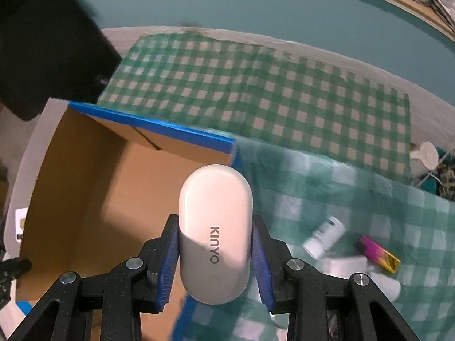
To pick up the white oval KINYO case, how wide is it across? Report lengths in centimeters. approximately 3.4 centimeters
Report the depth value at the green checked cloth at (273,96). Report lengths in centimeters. approximately 67.5 centimeters
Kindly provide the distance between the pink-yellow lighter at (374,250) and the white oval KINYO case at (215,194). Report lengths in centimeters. approximately 25.3 centimeters
